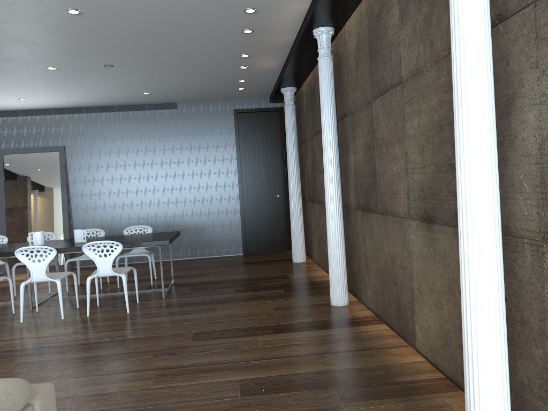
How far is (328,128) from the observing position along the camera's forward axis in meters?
4.93

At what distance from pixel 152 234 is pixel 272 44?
3.03 metres

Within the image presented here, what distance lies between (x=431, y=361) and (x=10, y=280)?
4755mm

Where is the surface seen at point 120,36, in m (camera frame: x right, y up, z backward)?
(-1.63, 1.80, -5.04)

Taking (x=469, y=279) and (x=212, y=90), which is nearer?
(x=469, y=279)

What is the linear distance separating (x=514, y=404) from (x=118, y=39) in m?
4.88

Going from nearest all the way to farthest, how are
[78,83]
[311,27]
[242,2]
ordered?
[242,2] < [311,27] < [78,83]

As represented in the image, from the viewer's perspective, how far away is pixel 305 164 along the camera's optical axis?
805 centimetres

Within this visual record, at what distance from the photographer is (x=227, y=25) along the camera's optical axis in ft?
16.2

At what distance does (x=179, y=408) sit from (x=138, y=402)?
30cm

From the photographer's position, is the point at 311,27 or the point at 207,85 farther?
the point at 207,85

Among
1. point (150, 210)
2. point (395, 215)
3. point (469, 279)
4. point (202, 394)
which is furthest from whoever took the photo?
point (150, 210)

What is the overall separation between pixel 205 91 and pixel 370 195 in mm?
4679

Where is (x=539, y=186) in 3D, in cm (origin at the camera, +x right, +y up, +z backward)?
(113, 8, -202)

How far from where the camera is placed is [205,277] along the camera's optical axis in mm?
7111

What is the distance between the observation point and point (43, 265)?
5.15 metres

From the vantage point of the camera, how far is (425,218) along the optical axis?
127 inches

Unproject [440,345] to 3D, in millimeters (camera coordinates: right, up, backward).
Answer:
(1096, -923, -3131)

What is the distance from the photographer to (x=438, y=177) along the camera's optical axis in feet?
9.79

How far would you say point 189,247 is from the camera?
913 centimetres

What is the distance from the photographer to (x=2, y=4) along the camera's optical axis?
4042 millimetres

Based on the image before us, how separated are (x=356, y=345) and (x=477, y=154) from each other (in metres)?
2.22

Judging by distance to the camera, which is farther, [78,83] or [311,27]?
[78,83]
